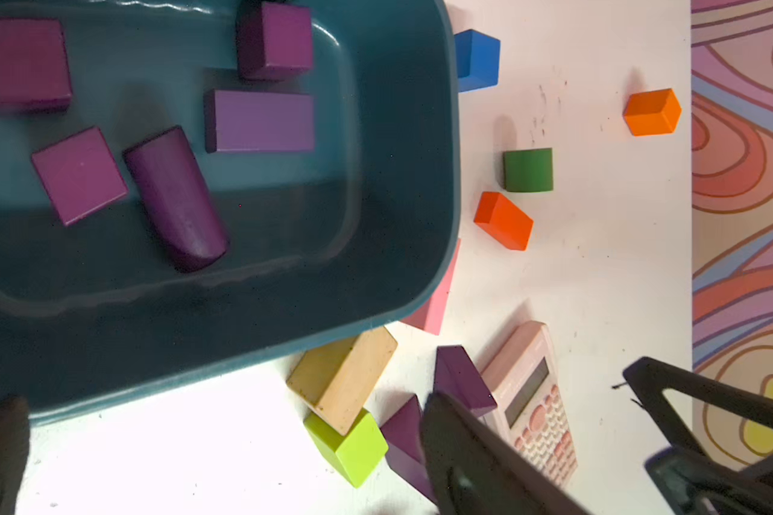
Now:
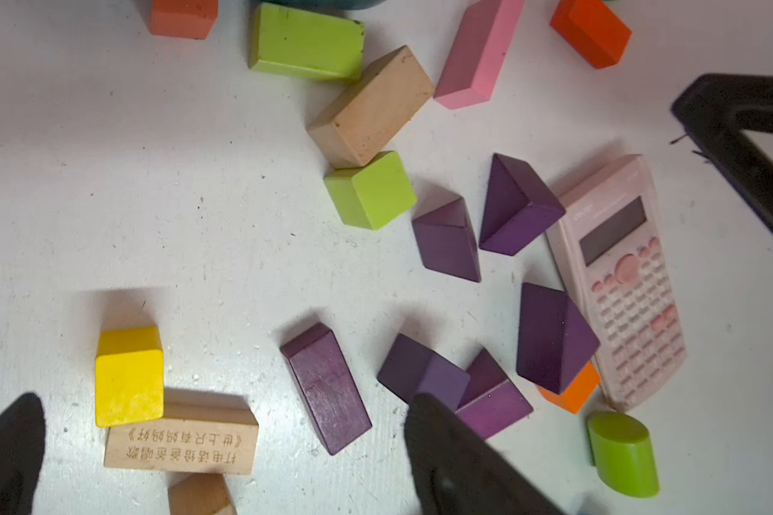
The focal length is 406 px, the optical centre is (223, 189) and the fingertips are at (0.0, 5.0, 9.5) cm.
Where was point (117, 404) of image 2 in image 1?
out of view
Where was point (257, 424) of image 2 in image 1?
out of view
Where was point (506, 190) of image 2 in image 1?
[450, 387]
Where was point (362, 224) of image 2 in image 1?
[344, 477]
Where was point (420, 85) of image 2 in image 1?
[386, 346]
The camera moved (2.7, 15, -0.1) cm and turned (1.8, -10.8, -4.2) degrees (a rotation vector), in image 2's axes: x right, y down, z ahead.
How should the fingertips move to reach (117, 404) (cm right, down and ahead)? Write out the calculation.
Same point in image 1: out of view, so can't triangulate
Estimated depth ≈ 17.5 cm
Right of the camera ≈ -4.6 cm
Down from the camera ≈ 8.7 cm
From the fingertips = (right, down, depth) − fingertips = (-4.6, 8.7, 17.5) − (0.0, 5.0, 9.5) = (-4.6, 3.7, 8.0) cm
Between the fingers? no
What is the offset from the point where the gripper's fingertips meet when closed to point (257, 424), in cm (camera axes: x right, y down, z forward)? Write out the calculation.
Same point in image 1: out of view, so can't triangulate
Estimated depth ≈ 20.7 cm
Right of the camera ≈ 1.7 cm
Down from the camera ≈ 11.3 cm
From the fingertips = (right, down, depth) − fingertips = (1.7, 11.3, 20.7) − (0.0, 5.0, 9.5) = (1.7, 6.3, 11.2) cm
Between the fingers? no
